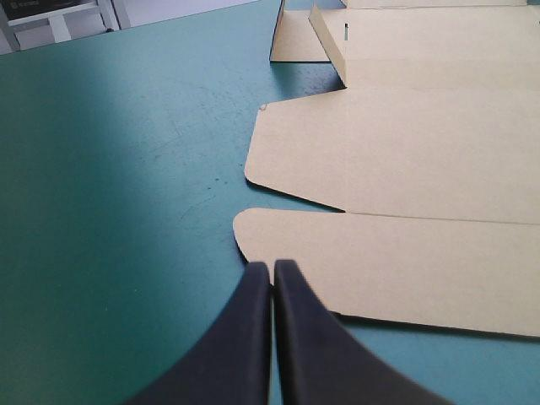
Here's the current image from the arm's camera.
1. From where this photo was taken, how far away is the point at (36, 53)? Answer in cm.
Roughly 64.8 cm.
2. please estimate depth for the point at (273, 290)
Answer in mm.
The camera is 102 mm from the point at (273, 290).
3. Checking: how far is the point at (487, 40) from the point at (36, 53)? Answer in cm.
roughly 66.4 cm
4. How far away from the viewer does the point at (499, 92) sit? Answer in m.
The depth is 0.491 m.
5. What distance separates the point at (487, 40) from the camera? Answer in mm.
590 mm, roughly.
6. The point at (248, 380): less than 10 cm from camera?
Yep.
